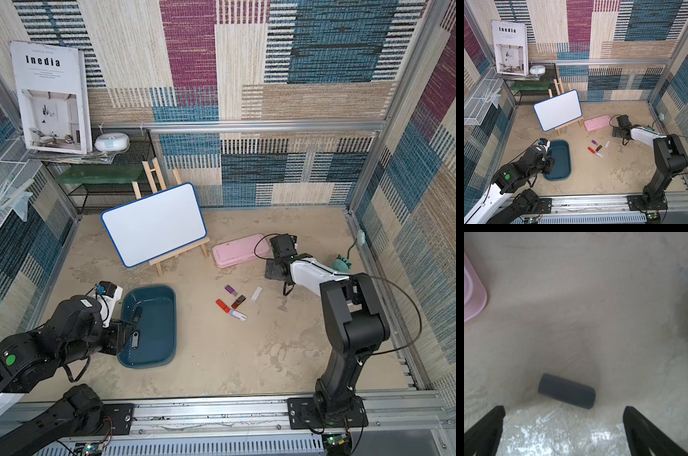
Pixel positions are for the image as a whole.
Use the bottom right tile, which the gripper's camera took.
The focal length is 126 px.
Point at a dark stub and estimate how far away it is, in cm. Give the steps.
Location: (566, 393)
Edges: (539, 382), (595, 399)
Span in pixels = sqrt((595 - 539)^2 + (399 - 382)^2) = 59 px
Physical span ≈ 5.5 cm
Distance = focal length * physical span / span in pixels = 126 * 5.5 / 59 = 11.7 cm
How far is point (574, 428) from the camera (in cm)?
12.5
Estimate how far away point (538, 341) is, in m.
0.129
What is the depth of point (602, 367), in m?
0.131
